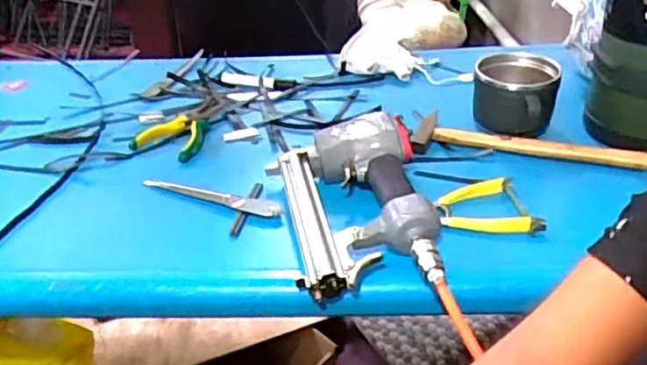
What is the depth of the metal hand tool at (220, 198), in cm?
67.7
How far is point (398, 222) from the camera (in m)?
0.571
